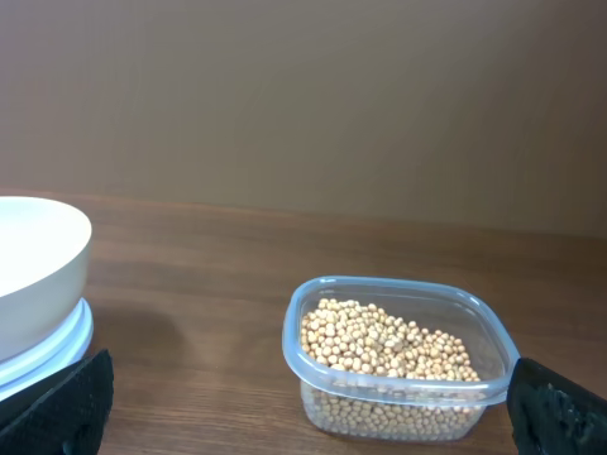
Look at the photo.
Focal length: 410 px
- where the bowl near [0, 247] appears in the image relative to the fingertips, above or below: above
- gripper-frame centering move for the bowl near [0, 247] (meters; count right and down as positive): (-0.272, 0.092)
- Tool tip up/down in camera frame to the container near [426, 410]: down
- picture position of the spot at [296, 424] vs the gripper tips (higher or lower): lower
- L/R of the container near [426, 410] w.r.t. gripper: right
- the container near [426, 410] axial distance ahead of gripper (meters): 0.116
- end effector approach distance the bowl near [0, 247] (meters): 0.240
